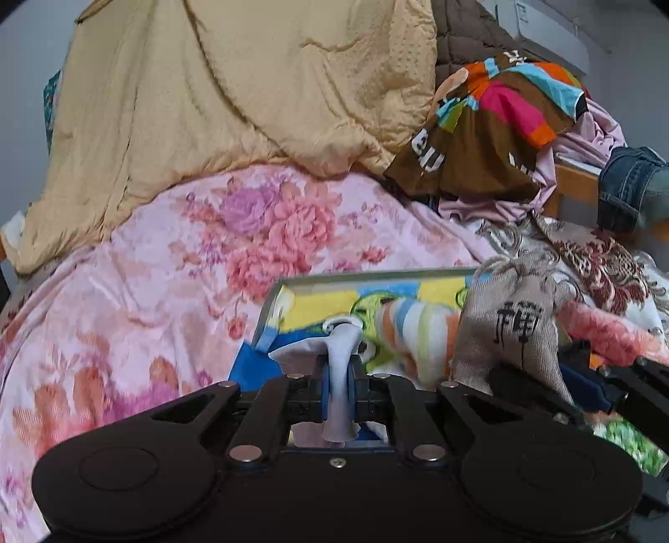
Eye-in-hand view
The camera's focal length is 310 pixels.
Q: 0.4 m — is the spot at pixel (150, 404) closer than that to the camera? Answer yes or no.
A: Yes.
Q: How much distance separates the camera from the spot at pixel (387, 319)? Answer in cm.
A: 28.5
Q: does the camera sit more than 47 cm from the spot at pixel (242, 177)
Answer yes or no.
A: Yes.
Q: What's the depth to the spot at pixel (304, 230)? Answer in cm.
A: 60.0
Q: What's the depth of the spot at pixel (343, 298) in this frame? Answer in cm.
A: 44.6
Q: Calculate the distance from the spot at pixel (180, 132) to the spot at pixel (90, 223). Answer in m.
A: 0.312
